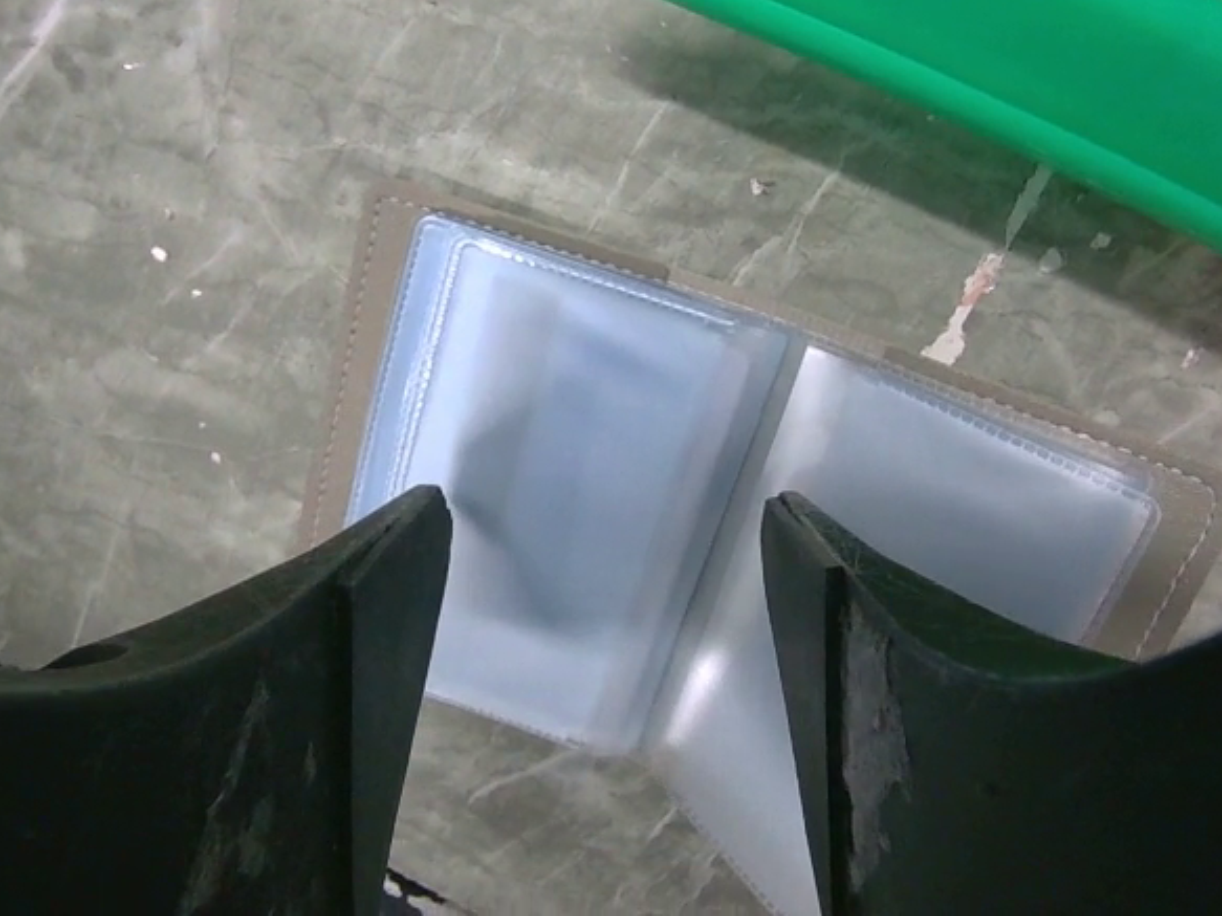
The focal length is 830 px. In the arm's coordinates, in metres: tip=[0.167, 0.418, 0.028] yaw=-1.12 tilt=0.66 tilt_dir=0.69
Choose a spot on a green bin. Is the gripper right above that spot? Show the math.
Green bin: pixel (1111, 40)
Where the gripper would land: (629, 481)
Offset right in the picture ≈ 0.065 m
Offset up in the picture ≈ 0.073 m
Picture right, in the arm's axes = (cos(yaw), sin(yaw)) = (cos(-1.12), sin(-1.12)) = (0.436, -0.900)
Picture up, in the arm's axes = (-sin(yaw), cos(yaw)) = (0.900, 0.436)
Move = offset right × picture right + offset up × picture up = 0.065 × (0.436, -0.900) + 0.073 × (0.900, 0.436) = (0.094, -0.027) m
New position = tip + move = (0.167, 0.418) + (0.094, -0.027) = (0.261, 0.391) m
Distance to move = √(0.094² + (-0.027)²) = 0.098 m
Lined up (within 0.02 m)? 0.098 ≥ 0.02, so no
